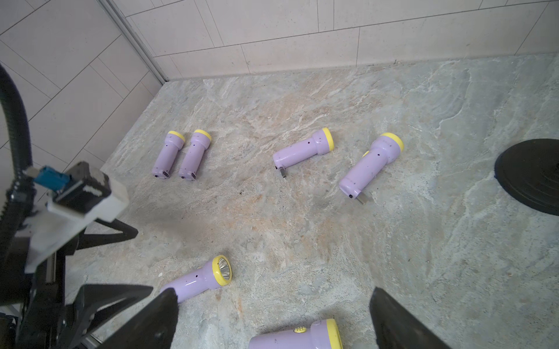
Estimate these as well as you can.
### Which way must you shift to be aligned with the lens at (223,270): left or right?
left

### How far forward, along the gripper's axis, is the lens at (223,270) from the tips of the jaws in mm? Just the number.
173

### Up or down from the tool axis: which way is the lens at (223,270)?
down

